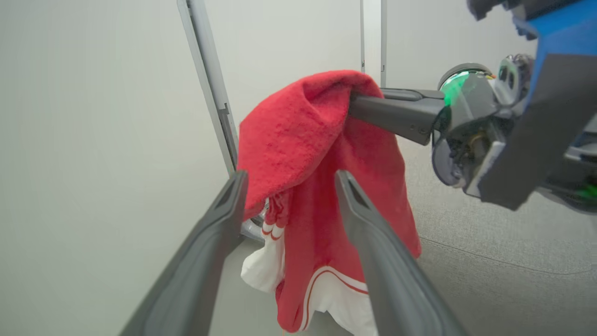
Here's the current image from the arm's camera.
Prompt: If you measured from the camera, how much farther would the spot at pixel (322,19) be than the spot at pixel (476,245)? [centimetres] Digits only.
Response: 72.7

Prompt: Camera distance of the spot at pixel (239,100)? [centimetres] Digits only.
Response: 72.7

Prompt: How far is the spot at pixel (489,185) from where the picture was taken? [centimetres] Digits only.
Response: 10.3

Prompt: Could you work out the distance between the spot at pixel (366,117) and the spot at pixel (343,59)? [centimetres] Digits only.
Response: 124.1

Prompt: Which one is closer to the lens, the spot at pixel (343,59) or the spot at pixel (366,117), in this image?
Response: spot at pixel (366,117)

